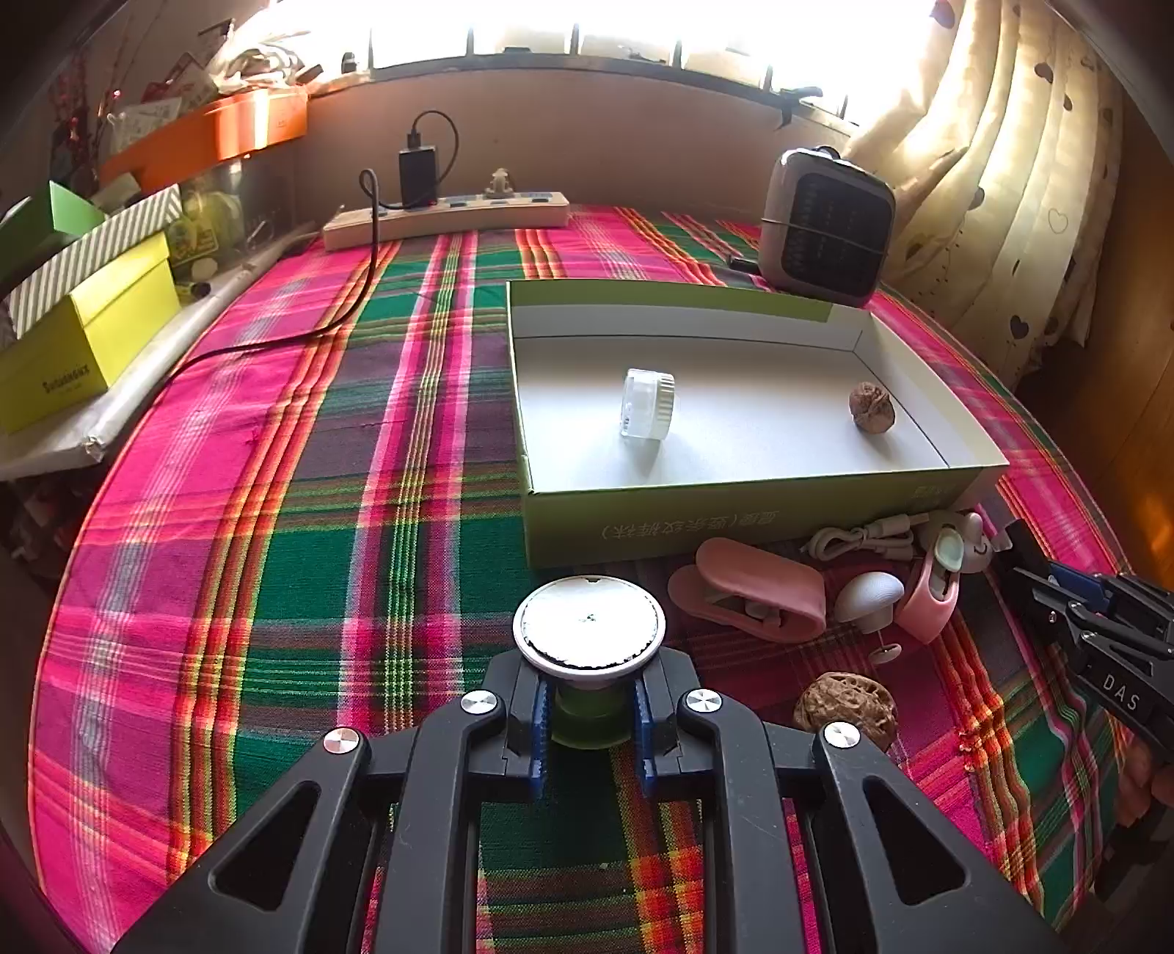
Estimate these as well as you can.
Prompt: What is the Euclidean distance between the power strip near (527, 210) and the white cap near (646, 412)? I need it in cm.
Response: 33.9 centimeters

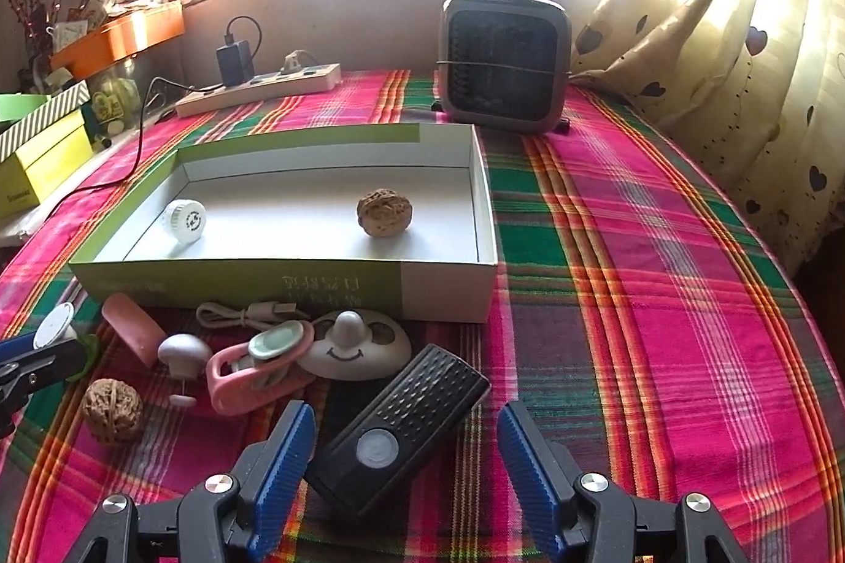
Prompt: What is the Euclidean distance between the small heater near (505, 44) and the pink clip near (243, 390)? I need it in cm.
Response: 31.6 centimeters

